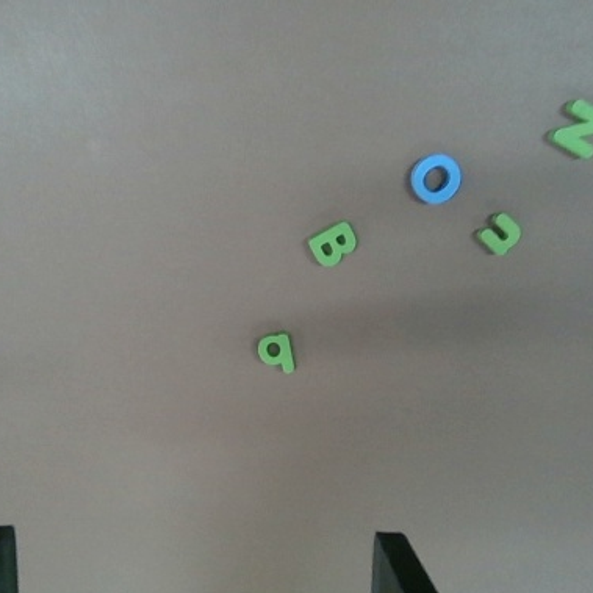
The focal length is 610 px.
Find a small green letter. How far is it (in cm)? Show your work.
Pixel: (334, 243)
Edge pixels: (313, 255), (354, 235)
Apparent size = sqrt((354 - 313)^2 + (255 - 235)^2) = 46 px
Real size ≈ 3.2 cm
Distance = focal length * real size / apparent size = 610 * 3.2 / 46 = 42.4 cm
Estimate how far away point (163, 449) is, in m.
0.499
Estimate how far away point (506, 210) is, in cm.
43.3
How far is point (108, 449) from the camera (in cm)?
50.0
